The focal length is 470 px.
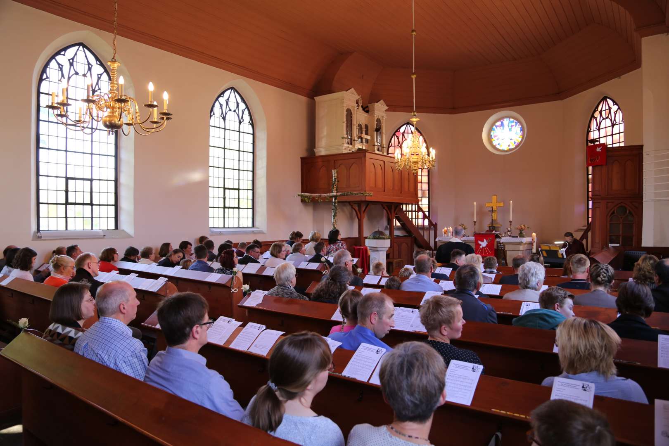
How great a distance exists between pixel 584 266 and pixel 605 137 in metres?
9.33

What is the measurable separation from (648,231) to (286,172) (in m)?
8.39

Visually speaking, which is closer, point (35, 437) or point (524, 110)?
point (35, 437)

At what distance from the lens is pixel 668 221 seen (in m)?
8.73

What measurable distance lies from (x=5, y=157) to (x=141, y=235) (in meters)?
2.68

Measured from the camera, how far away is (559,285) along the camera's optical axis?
4910mm

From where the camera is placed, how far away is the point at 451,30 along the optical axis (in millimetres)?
11688

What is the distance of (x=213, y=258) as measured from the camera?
8422 millimetres

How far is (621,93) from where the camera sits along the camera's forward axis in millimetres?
11562

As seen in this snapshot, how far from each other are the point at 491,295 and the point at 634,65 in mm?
8836

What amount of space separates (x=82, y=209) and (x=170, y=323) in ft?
25.7

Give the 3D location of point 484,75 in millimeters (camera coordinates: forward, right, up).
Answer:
(14492, 4633, 4569)

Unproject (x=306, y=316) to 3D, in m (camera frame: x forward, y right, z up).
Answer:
(3.89, -0.24, -0.78)

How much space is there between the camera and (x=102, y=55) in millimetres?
9172

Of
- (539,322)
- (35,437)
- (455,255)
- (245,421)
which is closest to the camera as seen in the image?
(245,421)

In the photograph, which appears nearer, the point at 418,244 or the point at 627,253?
the point at 627,253

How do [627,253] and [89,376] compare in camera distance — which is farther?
[627,253]

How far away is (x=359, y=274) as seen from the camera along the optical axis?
7.49 m

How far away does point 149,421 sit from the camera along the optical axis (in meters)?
1.75

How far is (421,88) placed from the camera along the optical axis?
15.1 metres

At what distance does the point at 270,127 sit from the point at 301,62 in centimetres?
194

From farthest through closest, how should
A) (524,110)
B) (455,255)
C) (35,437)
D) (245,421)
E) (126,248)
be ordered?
1. (524,110)
2. (126,248)
3. (455,255)
4. (35,437)
5. (245,421)

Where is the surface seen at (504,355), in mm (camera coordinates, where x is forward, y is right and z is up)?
(3174, 1149, -897)
